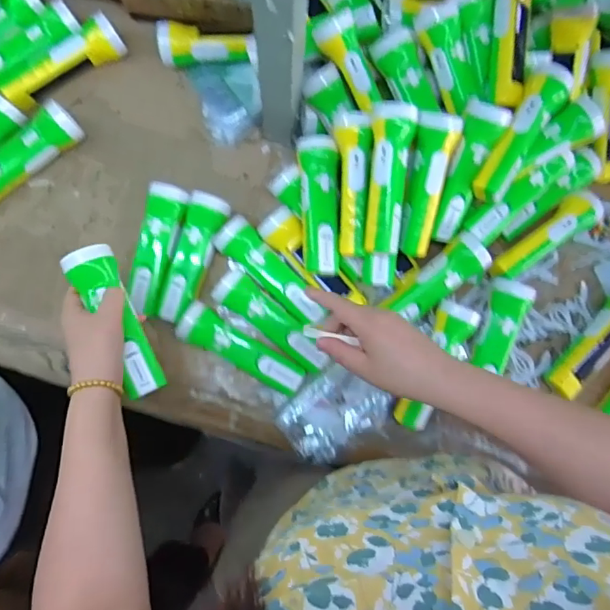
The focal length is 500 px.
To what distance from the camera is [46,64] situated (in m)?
0.672

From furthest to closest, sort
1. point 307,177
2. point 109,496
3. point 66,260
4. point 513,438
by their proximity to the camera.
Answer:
point 307,177, point 66,260, point 109,496, point 513,438

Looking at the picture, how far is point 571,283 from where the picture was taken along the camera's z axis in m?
0.724

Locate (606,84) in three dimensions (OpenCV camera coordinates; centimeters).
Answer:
(42.2, -30.9, 66.8)

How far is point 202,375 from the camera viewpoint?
26.52 inches

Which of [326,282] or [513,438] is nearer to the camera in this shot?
[513,438]

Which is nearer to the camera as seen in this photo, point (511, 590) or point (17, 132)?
point (511, 590)

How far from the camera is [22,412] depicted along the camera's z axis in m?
0.635

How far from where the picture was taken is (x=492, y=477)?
43.5 cm

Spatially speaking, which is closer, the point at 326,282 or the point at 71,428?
the point at 71,428

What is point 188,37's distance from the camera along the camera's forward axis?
0.673m

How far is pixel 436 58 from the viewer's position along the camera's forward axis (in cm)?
59.1

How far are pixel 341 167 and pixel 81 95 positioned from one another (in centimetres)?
39.4

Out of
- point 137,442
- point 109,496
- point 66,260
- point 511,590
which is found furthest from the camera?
point 137,442

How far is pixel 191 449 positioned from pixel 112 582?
111.5 centimetres

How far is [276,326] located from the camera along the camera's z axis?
645 mm

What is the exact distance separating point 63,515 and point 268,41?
1.530 feet

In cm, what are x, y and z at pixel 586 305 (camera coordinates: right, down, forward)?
(41.8, 0.0, 71.9)

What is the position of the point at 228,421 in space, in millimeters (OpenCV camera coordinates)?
(-101, 153, 664)

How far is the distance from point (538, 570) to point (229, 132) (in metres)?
0.621

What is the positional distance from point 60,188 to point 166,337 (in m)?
0.259

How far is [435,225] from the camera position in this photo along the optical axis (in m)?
0.630

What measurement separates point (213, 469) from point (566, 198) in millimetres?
1206
